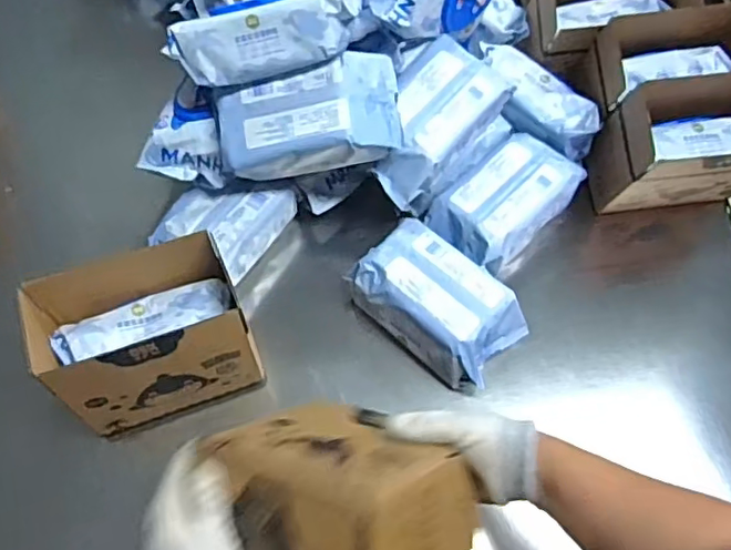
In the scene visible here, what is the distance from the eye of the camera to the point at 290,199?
0.778 meters

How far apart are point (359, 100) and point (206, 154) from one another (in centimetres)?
19.0

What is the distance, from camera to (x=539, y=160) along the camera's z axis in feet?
2.550

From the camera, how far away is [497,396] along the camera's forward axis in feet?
2.424

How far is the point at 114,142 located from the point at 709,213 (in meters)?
0.808

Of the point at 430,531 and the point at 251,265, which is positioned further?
the point at 251,265

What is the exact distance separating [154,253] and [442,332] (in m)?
0.311

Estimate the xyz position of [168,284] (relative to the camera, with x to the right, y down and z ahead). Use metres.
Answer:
(-0.206, 0.010, 0.671)

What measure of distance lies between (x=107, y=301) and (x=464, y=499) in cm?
40.6

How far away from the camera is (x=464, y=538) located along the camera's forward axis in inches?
22.13

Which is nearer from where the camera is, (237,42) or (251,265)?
(237,42)

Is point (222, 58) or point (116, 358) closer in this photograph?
point (116, 358)

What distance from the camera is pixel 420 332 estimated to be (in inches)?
27.73

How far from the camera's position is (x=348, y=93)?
677 millimetres

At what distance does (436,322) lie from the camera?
683 mm

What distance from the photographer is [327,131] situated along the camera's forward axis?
67.0 centimetres

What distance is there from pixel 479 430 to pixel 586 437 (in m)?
0.219

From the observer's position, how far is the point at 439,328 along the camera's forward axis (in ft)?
2.237

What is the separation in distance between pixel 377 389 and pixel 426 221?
0.692 feet

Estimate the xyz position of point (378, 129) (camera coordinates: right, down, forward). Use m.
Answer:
(0.014, -0.156, 0.686)

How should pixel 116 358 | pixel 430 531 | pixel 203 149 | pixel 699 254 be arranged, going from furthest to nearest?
1. pixel 699 254
2. pixel 203 149
3. pixel 116 358
4. pixel 430 531

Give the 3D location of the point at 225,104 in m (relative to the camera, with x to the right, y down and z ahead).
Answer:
(-0.153, -0.186, 0.702)

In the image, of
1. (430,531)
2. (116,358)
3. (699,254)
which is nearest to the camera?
(430,531)
